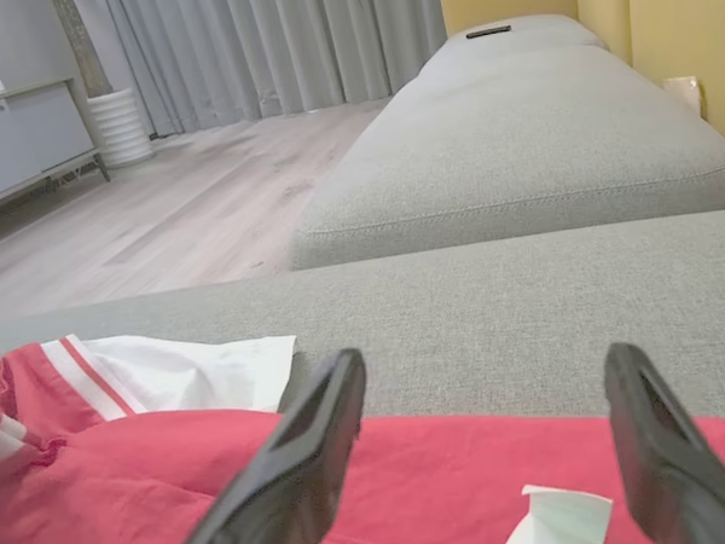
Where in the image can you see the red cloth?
(177, 530)

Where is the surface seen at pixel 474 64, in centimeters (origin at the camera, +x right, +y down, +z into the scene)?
(25.9, -47.9, 138.5)

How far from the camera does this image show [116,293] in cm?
169.8

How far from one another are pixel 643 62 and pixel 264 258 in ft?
3.50

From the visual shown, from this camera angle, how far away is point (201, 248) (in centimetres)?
189.2

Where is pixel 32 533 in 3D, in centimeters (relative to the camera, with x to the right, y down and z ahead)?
(-11.4, 9.1, 22.1)

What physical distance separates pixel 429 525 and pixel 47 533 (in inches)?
5.23

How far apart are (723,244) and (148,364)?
13.23 inches

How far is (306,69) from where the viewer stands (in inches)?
153.75

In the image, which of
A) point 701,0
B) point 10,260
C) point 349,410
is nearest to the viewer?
point 349,410

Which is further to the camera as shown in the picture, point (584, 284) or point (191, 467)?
point (584, 284)

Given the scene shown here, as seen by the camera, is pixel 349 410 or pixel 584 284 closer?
pixel 349 410

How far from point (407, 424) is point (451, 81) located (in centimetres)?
113.7

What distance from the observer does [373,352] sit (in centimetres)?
32.1

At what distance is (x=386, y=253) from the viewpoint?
68.0cm

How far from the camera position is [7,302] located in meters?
1.86

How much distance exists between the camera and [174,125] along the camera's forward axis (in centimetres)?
425.6

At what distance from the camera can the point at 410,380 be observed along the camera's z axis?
28.8 cm
